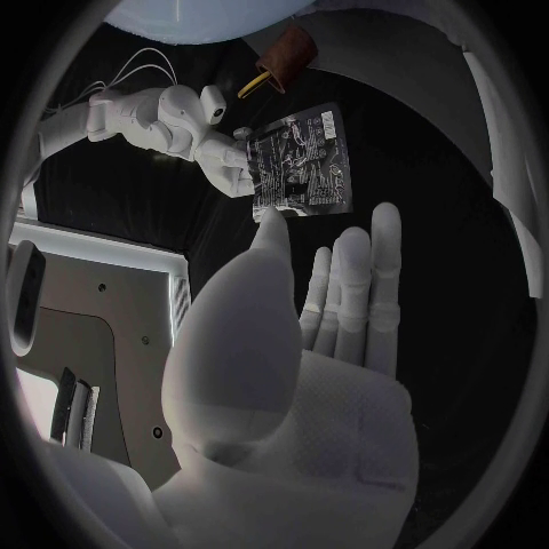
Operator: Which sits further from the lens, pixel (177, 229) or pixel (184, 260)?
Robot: pixel (184, 260)
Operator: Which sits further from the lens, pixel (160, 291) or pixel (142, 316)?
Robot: pixel (160, 291)
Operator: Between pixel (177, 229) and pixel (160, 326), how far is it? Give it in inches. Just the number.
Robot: 29.2
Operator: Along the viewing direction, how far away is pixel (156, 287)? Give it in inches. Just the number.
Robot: 47.0
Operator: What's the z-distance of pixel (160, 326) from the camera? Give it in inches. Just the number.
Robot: 43.1
